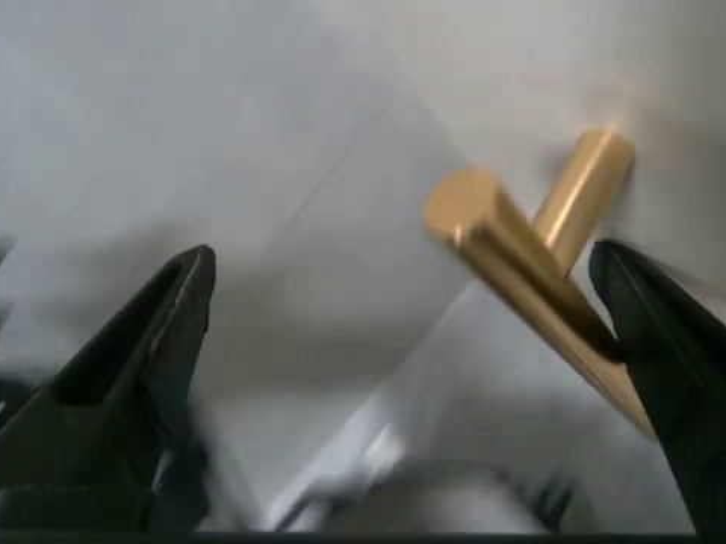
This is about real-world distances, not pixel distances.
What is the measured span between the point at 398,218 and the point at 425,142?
108mm

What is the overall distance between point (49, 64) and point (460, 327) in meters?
0.68

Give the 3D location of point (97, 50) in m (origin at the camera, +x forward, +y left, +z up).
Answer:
(0.432, 0.231, 0.193)

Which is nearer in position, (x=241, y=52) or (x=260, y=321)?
(x=241, y=52)

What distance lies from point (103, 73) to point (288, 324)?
39.3cm

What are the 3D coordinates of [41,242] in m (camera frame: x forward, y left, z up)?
(0.514, 0.331, 0.030)

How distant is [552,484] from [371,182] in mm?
496

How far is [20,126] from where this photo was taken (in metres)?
0.44

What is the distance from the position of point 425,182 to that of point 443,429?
44.7cm

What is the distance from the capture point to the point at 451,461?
82.3 centimetres

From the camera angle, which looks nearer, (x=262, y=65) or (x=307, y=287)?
(x=262, y=65)

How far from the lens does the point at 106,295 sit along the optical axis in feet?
1.90

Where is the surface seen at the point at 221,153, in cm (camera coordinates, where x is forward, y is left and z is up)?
(52.8, 14.9, 12.6)

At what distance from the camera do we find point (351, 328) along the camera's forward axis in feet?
2.52

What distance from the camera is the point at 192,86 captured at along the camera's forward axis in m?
0.48

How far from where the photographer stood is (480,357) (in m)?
0.86

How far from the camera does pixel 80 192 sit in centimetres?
49.8

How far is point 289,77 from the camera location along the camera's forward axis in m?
0.51

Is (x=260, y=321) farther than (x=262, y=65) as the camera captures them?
Yes

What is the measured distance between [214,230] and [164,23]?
8.70 inches

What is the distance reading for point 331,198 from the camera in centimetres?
61.5
